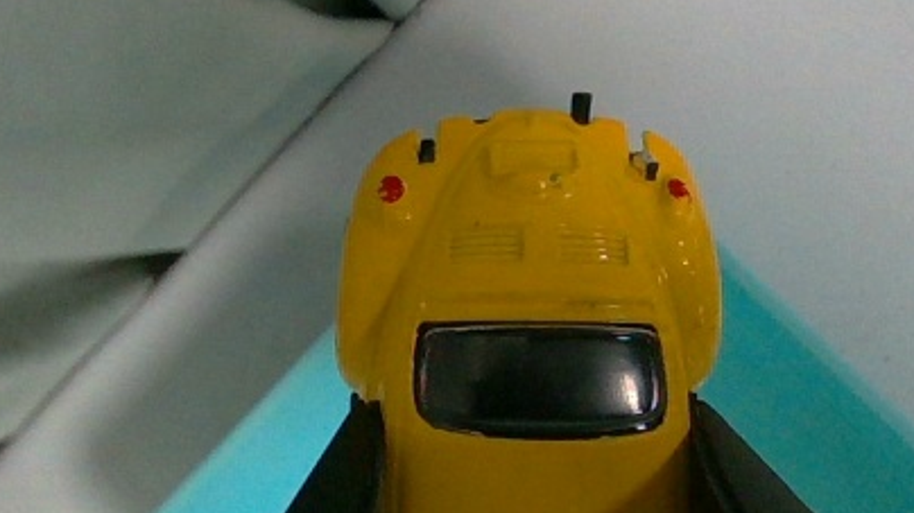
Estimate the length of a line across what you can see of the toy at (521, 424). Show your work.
Physical size ≈ 3.0 cm
Edge pixels: (385, 424), (688, 424)
Apparent size = 688 − 385 = 303 px
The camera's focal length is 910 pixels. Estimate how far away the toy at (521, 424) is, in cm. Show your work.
Depth = focal length × physical size ÷ apparent size = 910 × 3.0 ÷ 303 = 9.0 cm
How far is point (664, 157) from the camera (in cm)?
10.7
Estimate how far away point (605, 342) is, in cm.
8.9
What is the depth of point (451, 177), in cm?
10.3
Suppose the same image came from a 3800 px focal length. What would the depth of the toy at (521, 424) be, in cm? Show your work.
Depth = focal length × physical size ÷ apparent size = 3800 × 3.0 ÷ 303 = 37.6 cm
